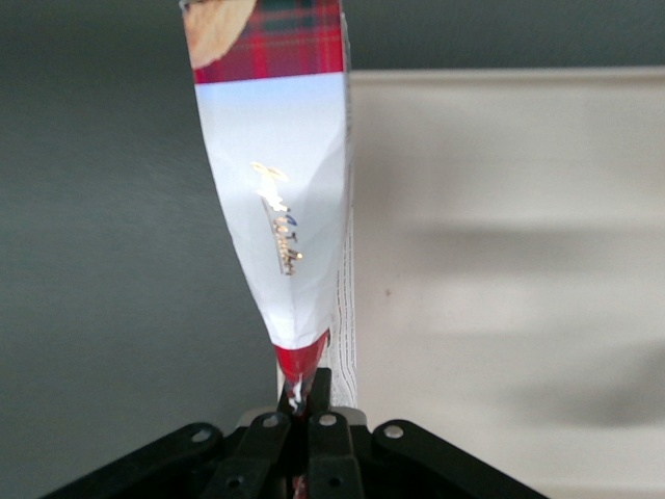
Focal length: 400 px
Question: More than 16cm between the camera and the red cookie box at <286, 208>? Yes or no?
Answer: No.

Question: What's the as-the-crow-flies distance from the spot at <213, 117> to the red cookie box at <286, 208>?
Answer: ~2.6cm.

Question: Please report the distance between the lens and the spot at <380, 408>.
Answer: ~26.8cm.

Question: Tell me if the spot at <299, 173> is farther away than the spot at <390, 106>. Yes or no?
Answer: No.

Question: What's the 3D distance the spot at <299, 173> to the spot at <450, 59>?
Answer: ~19.2cm.

